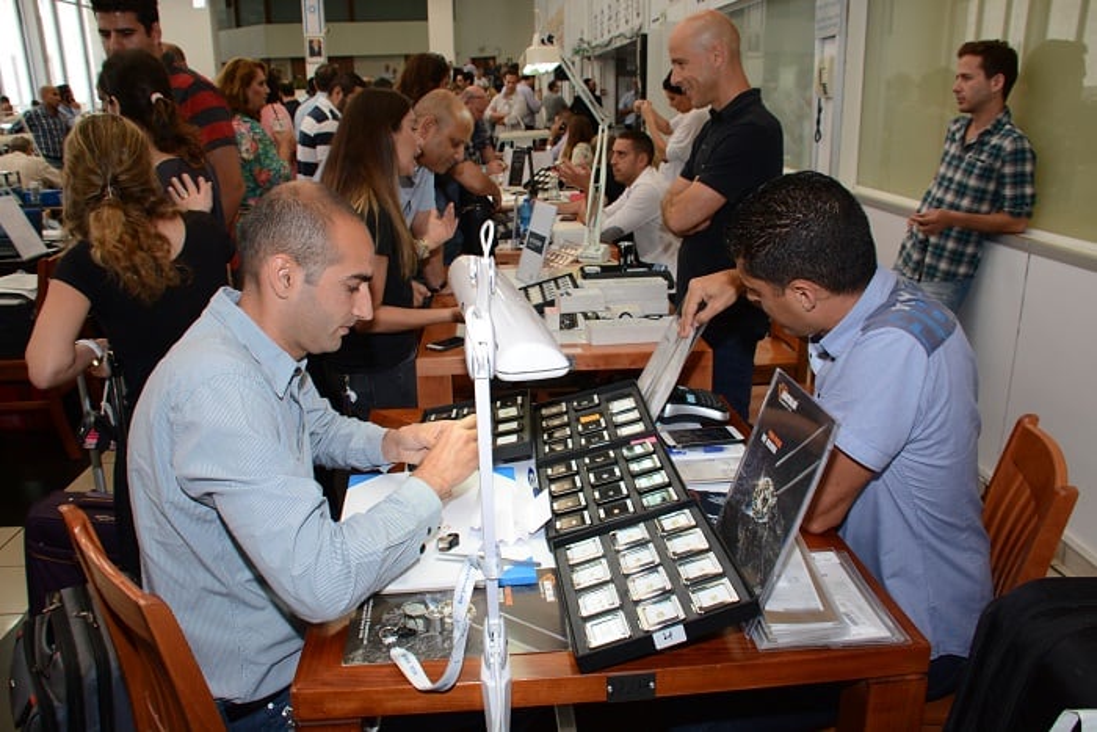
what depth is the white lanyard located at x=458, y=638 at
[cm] The distance between the lens and the white lanyard located at x=458, y=638 is 149.8 cm.
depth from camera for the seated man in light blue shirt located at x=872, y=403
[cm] The seated man in light blue shirt located at x=872, y=403 has a depth from the camera of 179.9 cm.
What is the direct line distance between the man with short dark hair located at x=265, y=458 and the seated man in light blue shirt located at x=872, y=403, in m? The segment joining the man with short dark hair located at x=265, y=458 and the seated man in light blue shirt located at x=872, y=403 has a length of 0.890 m.
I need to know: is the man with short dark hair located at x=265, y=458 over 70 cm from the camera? Yes
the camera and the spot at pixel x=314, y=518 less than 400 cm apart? Yes
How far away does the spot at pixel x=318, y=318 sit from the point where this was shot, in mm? Relative to the camera, the spot at pixel x=318, y=318 sits at a depth of 1776 mm.
